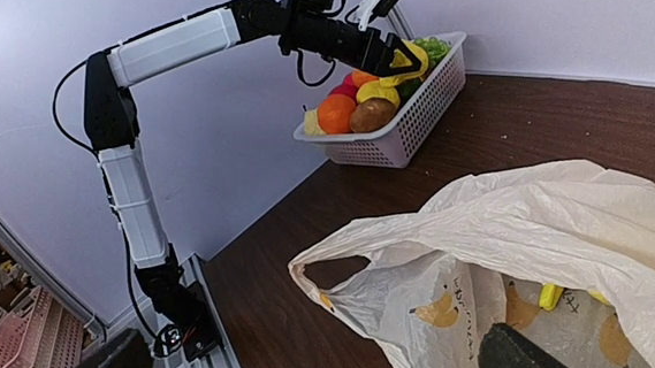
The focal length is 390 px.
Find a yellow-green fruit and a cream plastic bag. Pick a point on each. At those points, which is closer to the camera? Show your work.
Yellow-green fruit: pixel (372, 89), depth ≈ 65.9 cm
Cream plastic bag: pixel (583, 227), depth ≈ 23.9 cm
Depths: 23.9 < 65.9
Closer to the camera: cream plastic bag
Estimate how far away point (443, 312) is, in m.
0.276
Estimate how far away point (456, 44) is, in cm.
69.4
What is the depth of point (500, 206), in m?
0.276
